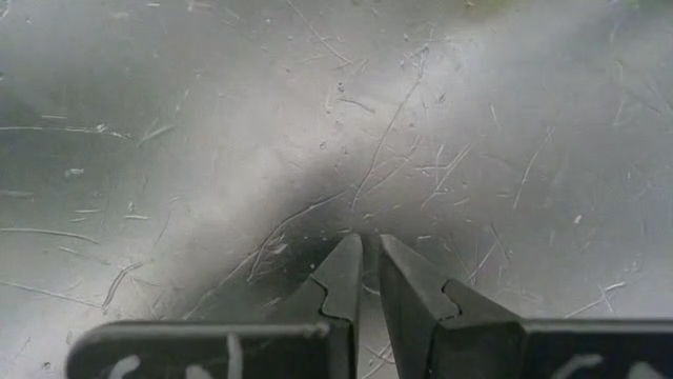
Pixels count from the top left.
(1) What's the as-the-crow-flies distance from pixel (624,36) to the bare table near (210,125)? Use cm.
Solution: about 17.4 centimetres
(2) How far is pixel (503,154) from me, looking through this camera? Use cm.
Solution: about 13.7 centimetres
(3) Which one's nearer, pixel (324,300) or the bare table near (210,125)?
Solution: pixel (324,300)
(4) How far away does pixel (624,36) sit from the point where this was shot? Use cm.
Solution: about 14.3 centimetres
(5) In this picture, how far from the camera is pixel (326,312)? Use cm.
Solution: about 6.0 centimetres
